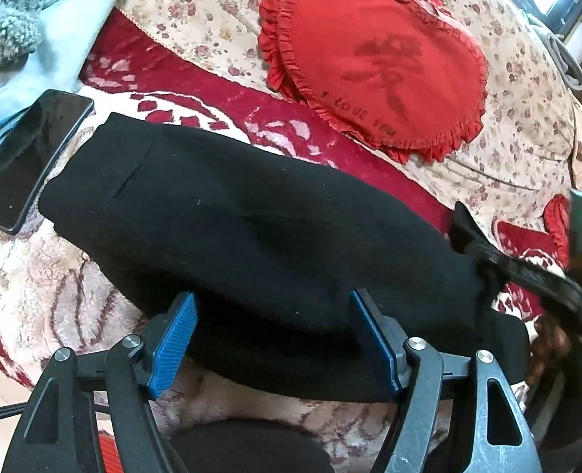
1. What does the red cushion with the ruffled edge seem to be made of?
It seems to be made of fabric.
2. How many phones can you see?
You can see one phone.
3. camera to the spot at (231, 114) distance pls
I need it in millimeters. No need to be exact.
243 mm
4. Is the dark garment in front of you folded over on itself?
Yes, the dark garment is folded over on itself.
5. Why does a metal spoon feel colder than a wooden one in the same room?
Metal conducts heat away from the hand faster than wood does.
